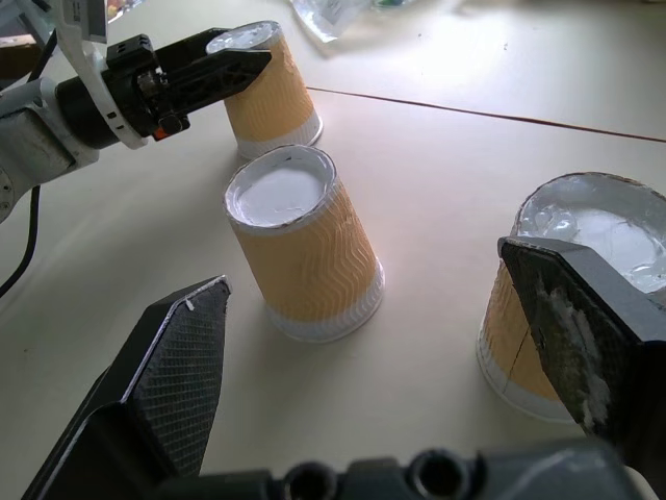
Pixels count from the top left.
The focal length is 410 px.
the surface at 237,190 z distance from camera = 186 millimetres
deeper object, the surface at 616,357 vs the surface at 387,366 = the surface at 387,366
Euclidean distance the surface at 616,357 to the surface at 387,366 = 152 millimetres
